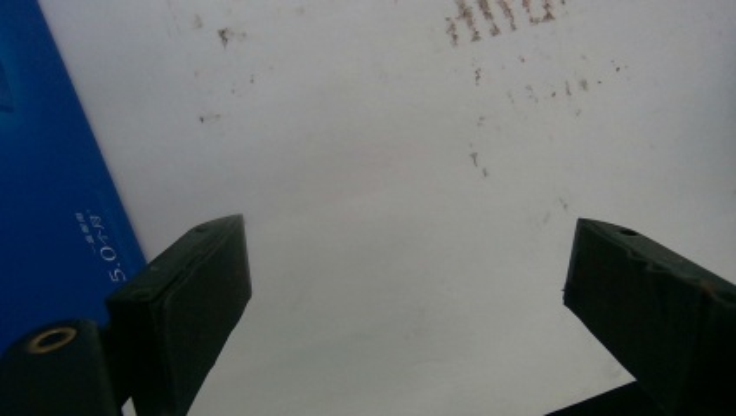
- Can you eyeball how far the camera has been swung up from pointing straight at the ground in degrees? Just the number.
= 9
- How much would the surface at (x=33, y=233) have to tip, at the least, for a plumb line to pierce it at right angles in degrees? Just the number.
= 75
